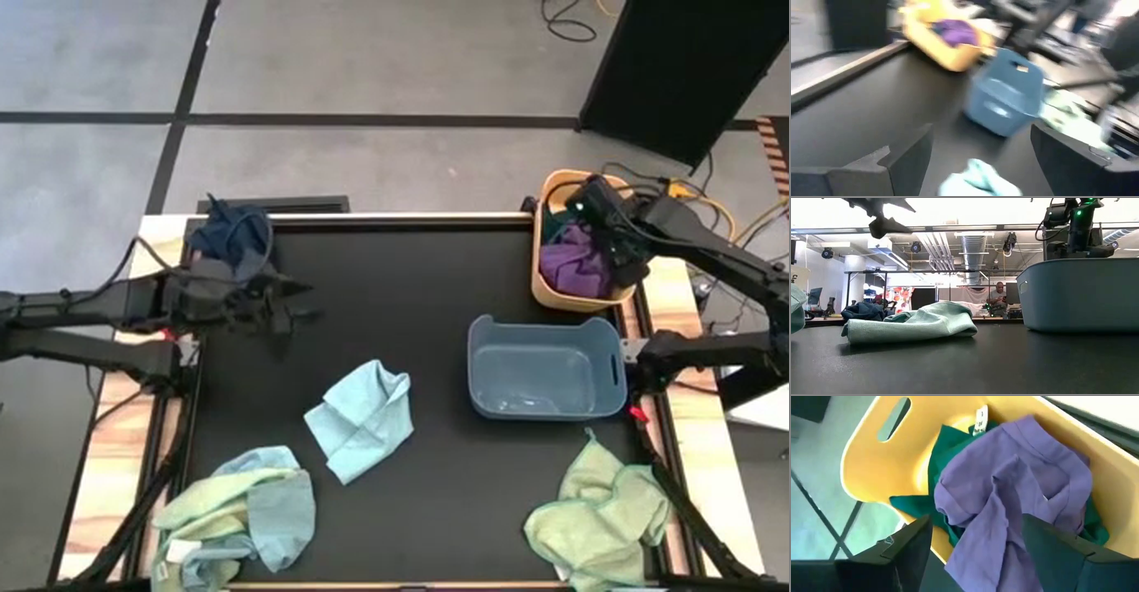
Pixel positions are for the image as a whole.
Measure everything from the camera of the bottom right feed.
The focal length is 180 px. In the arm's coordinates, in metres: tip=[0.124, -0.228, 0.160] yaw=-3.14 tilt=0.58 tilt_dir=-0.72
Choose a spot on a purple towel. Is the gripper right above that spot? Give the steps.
Purple towel: at (1020, 477)
Where the gripper would land: (1002, 516)
Gap right in the image ≈ 0.015 m
Gap up in the image ≈ 0.034 m
Image right, in the arm's axes = (cos(yaw), sin(yaw)) = (cos(-3.14), sin(-3.14)) = (-1.000, -0.002)
Image up, in the arm's axes = (-sin(yaw), cos(yaw)) = (0.002, -1.000)
Move = gap right × image right + gap up × image up = 0.015 × (-1.000, -0.002) + 0.034 × (0.002, -1.000) = (-0.015, -0.034) m
Goal = tip + move = (0.124, -0.228) + (-0.015, -0.034) = (0.109, -0.262) m
Length of the move = √((-0.015)² + (-0.034)²) = 0.037 m
Lined up (within 0.02 m)? 0.037 ≥ 0.02, so no
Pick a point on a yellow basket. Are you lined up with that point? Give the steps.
Yellow basket: at (872, 456)
Where the gripper would land: (1002, 516)
Gap right in the image ≈ -0.160 m
Gap up in the image ≈ 0.066 m
Image right, in the arm's axes = (cos(yaw), sin(yaw)) = (cos(-3.14), sin(-3.14)) = (-1.000, -0.002)
Image up, in the arm's axes = (-sin(yaw), cos(yaw)) = (0.002, -1.000)
Move = gap right × image right + gap up × image up = -0.160 × (-1.000, -0.002) + 0.066 × (0.002, -1.000) = (0.160, -0.066) m
Goal = tip + move = (0.124, -0.228) + (0.160, -0.066) = (0.284, -0.294) m
Length of the move = √(0.160² + (-0.066)²) = 0.173 m
Lined up (within 0.02 m)? 0.173 ≥ 0.02, so no
